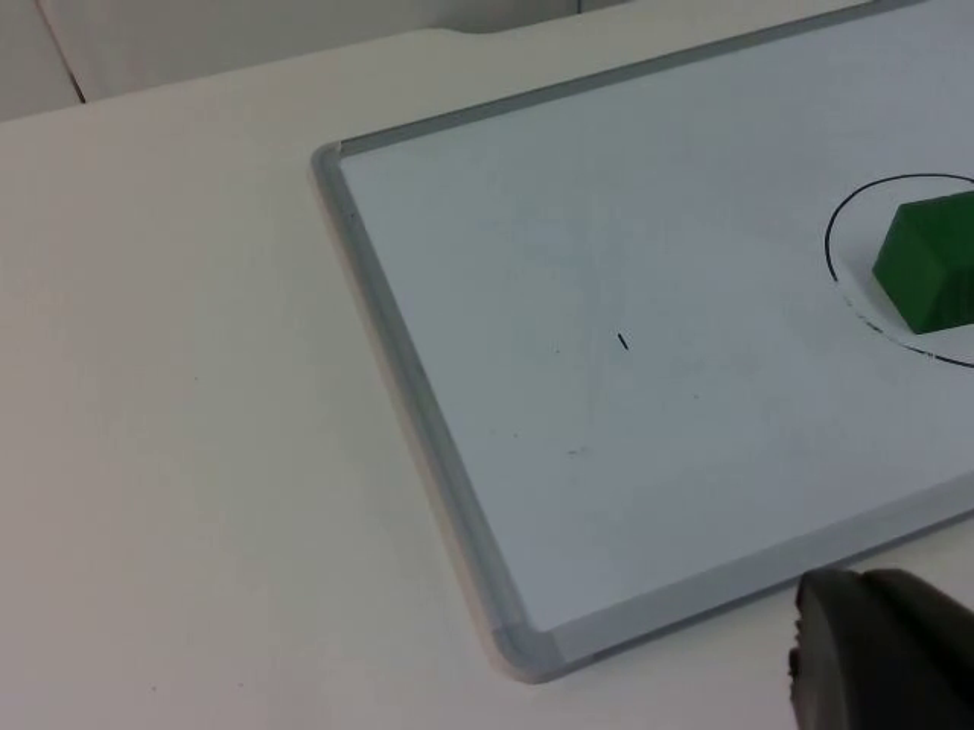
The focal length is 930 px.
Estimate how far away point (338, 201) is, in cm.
60.4
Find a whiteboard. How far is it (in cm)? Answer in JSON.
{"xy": [677, 409], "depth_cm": 48.0}
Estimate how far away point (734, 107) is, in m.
0.643
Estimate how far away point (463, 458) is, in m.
0.469
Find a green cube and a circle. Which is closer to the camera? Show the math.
Green cube: pixel (924, 265), depth ≈ 48.3 cm
Circle: pixel (860, 221), depth ≈ 56.3 cm
Depths: 48.3 < 56.3
Answer: green cube
